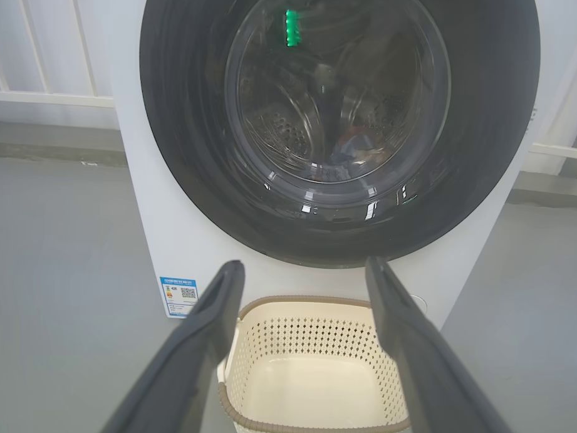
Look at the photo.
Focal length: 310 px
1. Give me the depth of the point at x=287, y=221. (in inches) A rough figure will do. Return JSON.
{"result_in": 18}
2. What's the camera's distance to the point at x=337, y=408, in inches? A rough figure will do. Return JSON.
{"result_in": 20}
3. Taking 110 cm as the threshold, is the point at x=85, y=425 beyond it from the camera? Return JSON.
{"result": false}
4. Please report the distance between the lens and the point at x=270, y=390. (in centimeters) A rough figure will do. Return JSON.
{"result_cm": 54}
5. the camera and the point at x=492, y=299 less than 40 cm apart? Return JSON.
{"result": false}
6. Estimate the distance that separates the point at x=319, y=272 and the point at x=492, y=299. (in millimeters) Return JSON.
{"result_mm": 526}
